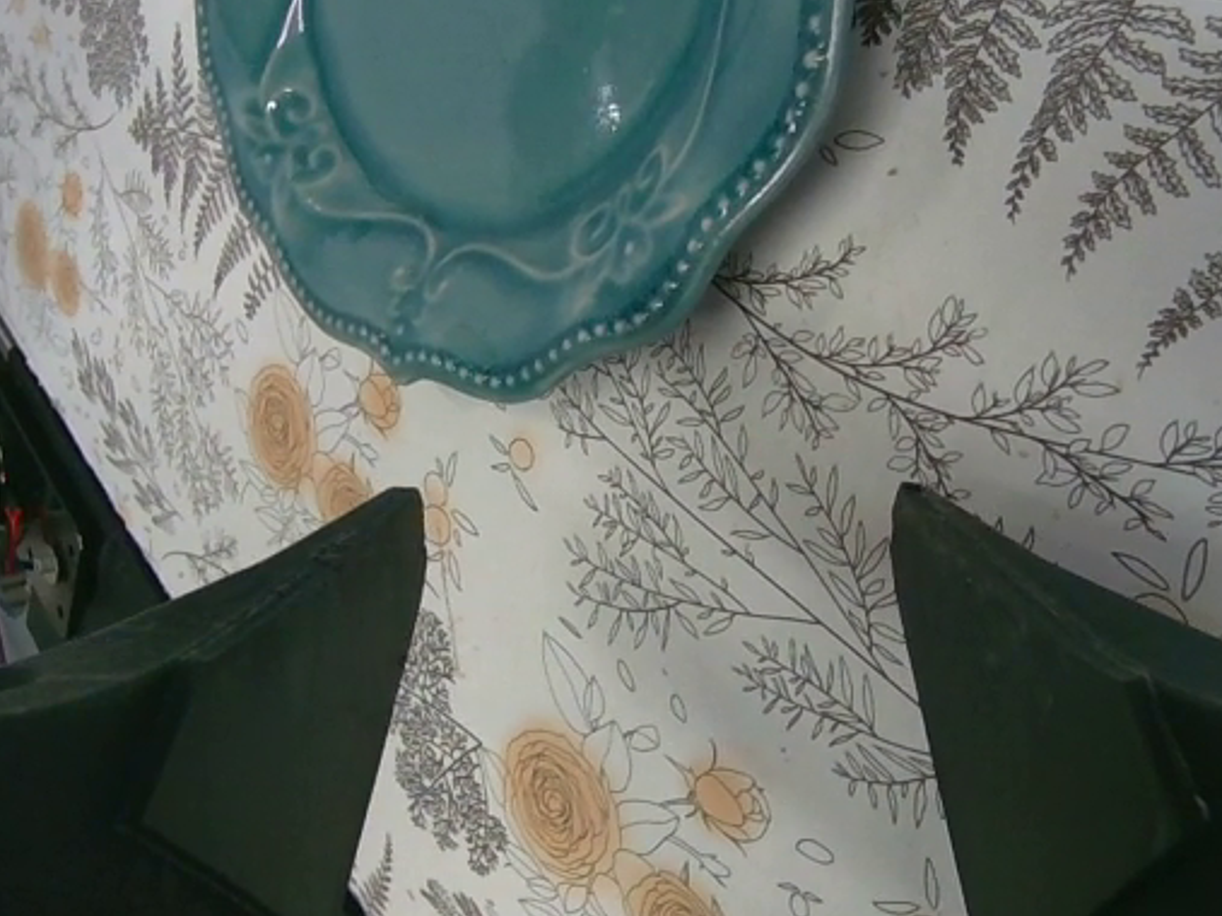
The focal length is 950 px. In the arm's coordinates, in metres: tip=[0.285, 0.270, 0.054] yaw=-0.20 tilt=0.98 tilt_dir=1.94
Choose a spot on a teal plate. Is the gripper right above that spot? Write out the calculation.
Teal plate: at (524, 39)
Spot straight below the gripper: (795, 471)
Gap right in the picture ≈ -0.062 m
Gap up in the picture ≈ 0.088 m
Picture right, in the arm's axes = (cos(yaw), sin(yaw)) = (cos(-0.20), sin(-0.20)) = (0.980, -0.199)
Picture up, in the arm's axes = (-sin(yaw), cos(yaw)) = (0.199, 0.980)
Move = gap right × picture right + gap up × picture up = -0.062 × (0.980, -0.199) + 0.088 × (0.199, 0.980) = (-0.043, 0.099) m
New position = tip + move = (0.285, 0.270) + (-0.043, 0.099) = (0.242, 0.369) m
Length of the move = √((-0.043)² + 0.099²) = 0.108 m
Lined up (within 0.02 m)? 0.108 ≥ 0.02, so no
